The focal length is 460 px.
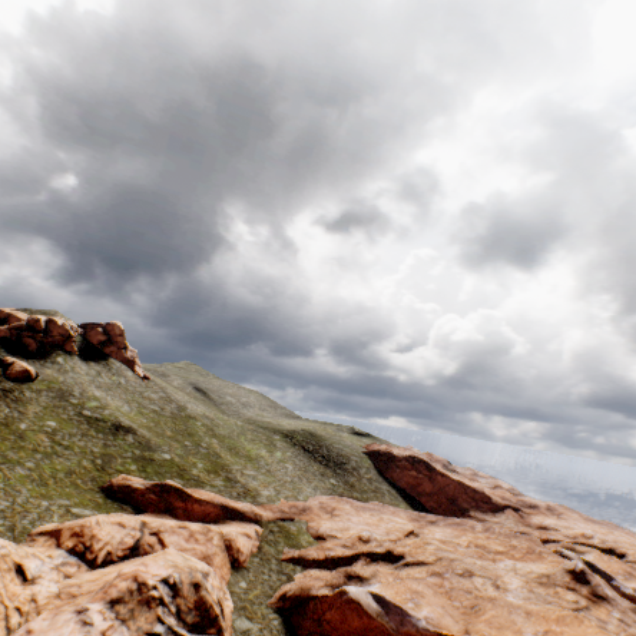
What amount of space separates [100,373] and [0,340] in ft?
49.1

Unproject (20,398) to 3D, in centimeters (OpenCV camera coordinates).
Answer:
(-3850, 1068, 5753)

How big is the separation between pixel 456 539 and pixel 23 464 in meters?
53.0

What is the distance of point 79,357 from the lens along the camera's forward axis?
7295cm

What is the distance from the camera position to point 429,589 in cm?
4139

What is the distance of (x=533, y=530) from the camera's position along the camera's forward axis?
73729 mm

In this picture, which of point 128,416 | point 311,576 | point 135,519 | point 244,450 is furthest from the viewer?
point 244,450

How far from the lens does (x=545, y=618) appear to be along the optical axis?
39072 mm

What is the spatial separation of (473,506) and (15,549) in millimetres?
70551

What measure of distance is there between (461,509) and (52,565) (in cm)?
6541

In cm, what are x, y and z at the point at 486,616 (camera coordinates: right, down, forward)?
(1447, 2598, 3936)

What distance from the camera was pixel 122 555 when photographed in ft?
121

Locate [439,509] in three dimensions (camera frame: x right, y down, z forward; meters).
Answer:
(20.46, 32.92, 77.90)

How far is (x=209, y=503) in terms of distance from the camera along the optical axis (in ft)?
161

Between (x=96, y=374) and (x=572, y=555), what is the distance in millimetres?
73233

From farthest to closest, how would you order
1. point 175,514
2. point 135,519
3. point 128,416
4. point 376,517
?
point 128,416 → point 376,517 → point 175,514 → point 135,519

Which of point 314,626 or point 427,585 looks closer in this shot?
point 314,626

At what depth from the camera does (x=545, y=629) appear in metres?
37.3

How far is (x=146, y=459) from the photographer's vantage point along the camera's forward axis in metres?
56.8

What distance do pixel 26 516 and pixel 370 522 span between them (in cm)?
3911

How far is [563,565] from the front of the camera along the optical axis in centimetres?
5298

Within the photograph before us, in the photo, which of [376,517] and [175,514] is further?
[376,517]

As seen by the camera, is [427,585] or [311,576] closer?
[427,585]
